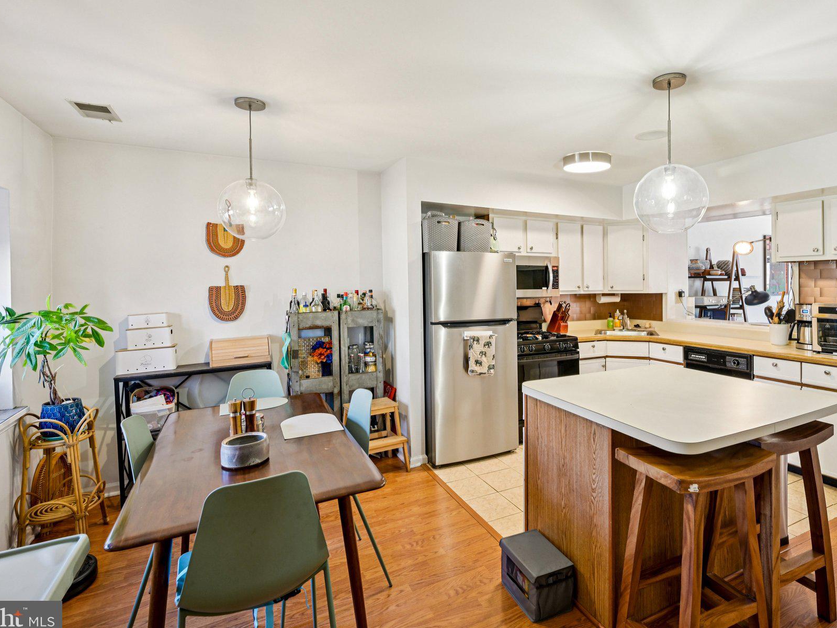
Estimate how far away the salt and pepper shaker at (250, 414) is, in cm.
197.7
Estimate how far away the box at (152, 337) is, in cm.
309.4
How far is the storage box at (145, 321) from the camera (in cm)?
304.9
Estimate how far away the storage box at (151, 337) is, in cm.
309.4
